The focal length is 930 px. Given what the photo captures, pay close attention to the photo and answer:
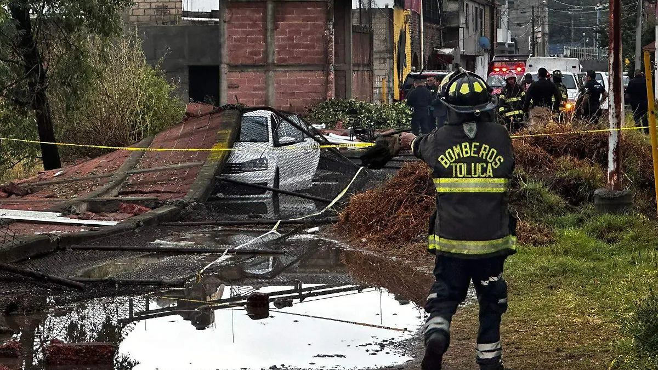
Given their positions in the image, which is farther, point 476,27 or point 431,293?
point 476,27

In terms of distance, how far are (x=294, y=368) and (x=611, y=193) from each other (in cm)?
589

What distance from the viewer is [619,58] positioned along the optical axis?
410 inches

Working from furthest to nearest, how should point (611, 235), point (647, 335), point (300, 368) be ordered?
1. point (611, 235)
2. point (300, 368)
3. point (647, 335)

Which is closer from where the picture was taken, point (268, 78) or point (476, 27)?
point (268, 78)

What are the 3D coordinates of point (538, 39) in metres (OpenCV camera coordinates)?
(17.99, -12.46, 79.50)

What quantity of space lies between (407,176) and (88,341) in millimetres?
5608

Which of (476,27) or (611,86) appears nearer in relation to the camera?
(611,86)

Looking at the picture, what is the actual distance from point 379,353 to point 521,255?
3388 millimetres

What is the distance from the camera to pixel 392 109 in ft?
87.5

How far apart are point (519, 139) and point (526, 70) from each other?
2546cm

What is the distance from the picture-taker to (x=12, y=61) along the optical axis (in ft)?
51.1

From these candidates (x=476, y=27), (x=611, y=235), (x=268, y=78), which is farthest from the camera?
(x=476, y=27)

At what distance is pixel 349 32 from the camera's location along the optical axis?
1185 inches

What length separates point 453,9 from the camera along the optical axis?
59.3 metres

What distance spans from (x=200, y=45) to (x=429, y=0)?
2969cm

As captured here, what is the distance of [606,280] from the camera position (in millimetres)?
7449

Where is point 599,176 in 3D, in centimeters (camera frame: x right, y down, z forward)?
(328, -11, 1127)

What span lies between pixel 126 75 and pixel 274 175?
242 inches

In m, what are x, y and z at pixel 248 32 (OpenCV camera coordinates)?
(-2.49, -4.69, 28.53)

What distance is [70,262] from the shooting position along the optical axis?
29.3 ft

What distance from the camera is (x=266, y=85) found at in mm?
28500

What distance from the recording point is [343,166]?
50.0ft
